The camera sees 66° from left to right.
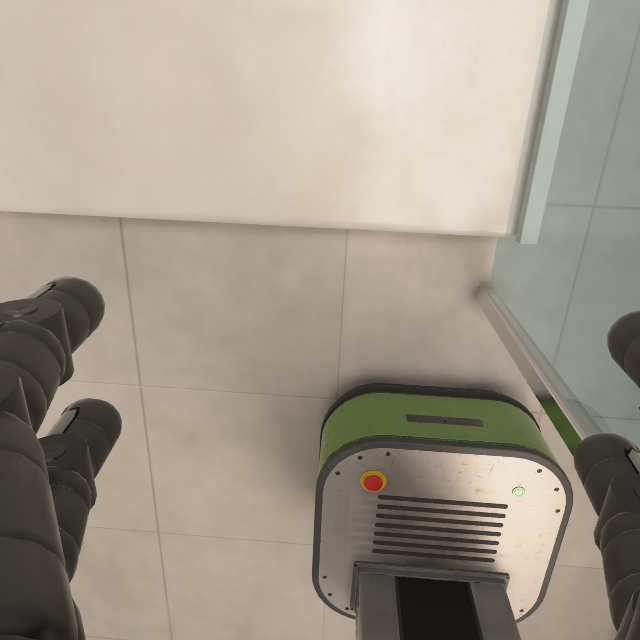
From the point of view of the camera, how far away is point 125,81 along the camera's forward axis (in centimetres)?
79.7

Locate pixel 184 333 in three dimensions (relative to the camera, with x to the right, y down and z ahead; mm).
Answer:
(-293, 29, 1071)

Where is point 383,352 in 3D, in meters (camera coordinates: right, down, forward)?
(0.135, 0.069, 1.058)

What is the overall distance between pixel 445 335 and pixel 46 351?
0.988 meters

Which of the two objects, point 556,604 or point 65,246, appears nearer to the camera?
point 65,246

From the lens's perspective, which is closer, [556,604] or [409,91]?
[409,91]

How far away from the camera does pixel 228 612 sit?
141.6 cm

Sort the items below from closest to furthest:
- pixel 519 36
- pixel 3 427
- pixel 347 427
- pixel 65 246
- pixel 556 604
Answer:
pixel 3 427 → pixel 519 36 → pixel 347 427 → pixel 65 246 → pixel 556 604

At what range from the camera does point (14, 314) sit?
102mm

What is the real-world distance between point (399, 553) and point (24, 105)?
3.384ft

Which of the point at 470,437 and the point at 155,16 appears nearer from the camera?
the point at 155,16

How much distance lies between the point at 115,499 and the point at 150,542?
16.1 centimetres

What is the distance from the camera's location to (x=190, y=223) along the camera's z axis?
3.196 feet

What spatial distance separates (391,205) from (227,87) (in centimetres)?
32.6

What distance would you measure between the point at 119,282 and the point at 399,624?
838 millimetres

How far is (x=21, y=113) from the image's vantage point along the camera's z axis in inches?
32.55

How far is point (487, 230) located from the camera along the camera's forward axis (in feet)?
2.801

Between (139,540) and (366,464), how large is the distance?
0.801 m

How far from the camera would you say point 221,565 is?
1.343 meters

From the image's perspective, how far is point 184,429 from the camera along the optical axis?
1.172 meters

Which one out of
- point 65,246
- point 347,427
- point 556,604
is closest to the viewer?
point 347,427

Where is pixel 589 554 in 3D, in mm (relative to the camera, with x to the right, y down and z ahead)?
(675, 587, 1242)

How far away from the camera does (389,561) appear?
95.4 centimetres
